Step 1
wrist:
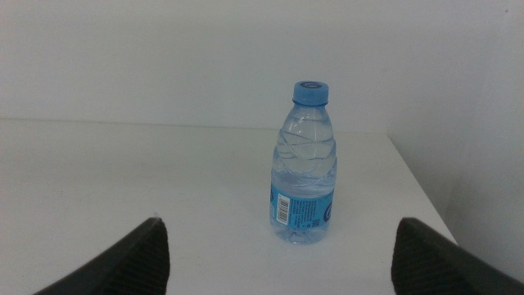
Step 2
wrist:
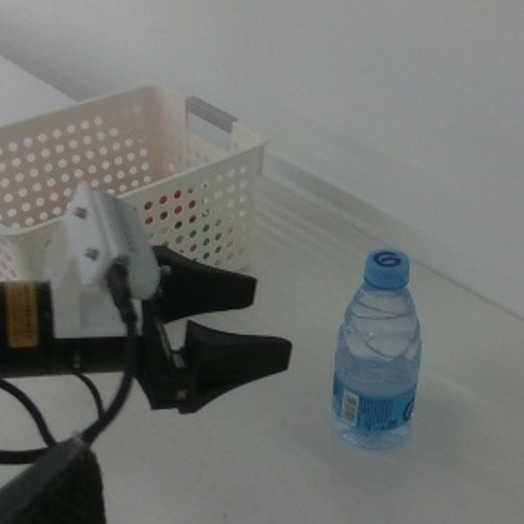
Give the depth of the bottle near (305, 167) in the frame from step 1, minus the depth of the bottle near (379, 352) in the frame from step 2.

-23.2 centimeters

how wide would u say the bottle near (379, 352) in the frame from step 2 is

6.2 centimeters

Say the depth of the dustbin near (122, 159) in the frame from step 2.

86.7 centimeters

